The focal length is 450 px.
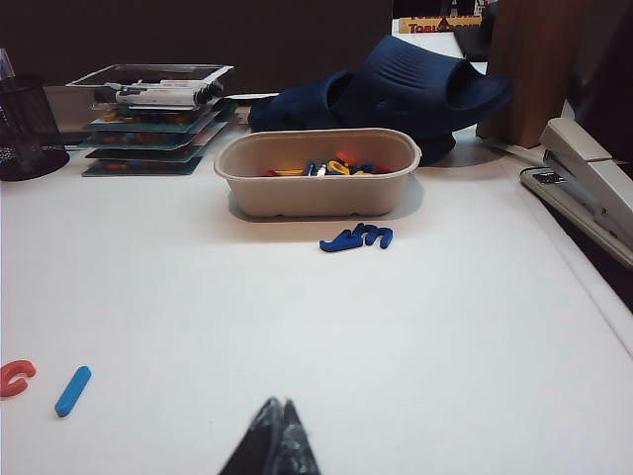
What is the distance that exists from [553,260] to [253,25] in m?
0.50

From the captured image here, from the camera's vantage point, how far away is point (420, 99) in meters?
0.46

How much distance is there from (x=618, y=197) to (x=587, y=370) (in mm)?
151

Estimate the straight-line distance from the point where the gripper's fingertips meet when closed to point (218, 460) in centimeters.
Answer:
15.9

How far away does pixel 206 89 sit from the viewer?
0.54 m

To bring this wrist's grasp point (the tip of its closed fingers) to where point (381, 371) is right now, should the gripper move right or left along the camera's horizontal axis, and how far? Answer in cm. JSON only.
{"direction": "right", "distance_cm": 4.4}

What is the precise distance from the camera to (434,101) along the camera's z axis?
1.485 feet

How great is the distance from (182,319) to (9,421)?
0.363 feet

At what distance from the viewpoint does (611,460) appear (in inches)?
8.57

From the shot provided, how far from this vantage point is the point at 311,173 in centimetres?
44.9

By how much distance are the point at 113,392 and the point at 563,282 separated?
1.018 ft

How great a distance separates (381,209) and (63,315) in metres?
0.27

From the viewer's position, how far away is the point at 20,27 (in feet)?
2.06

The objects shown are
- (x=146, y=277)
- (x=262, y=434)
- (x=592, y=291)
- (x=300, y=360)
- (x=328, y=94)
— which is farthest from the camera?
(x=328, y=94)

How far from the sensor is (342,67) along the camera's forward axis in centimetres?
66.5

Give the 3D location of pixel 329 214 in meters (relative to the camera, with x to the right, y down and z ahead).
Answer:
(0.007, -0.020, 0.414)

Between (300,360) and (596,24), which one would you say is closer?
(300,360)

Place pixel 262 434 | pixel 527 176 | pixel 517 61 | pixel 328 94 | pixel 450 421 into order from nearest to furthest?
1. pixel 262 434
2. pixel 450 421
3. pixel 527 176
4. pixel 517 61
5. pixel 328 94

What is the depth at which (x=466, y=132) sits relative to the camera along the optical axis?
581 mm

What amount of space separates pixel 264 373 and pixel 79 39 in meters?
0.60

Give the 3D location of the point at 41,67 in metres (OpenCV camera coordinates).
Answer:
(-0.413, -0.247, 0.663)

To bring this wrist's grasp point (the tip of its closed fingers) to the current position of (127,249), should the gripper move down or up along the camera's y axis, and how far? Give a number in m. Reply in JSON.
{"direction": "up", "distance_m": 0.025}

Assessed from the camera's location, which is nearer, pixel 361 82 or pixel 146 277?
pixel 146 277

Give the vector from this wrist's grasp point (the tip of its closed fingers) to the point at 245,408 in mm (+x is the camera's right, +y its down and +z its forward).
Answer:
(-34, 59, 157)

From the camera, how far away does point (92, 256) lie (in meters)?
0.39

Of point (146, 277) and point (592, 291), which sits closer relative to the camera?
point (592, 291)

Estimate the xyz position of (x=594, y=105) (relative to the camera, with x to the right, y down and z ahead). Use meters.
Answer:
(0.303, -0.145, 0.501)
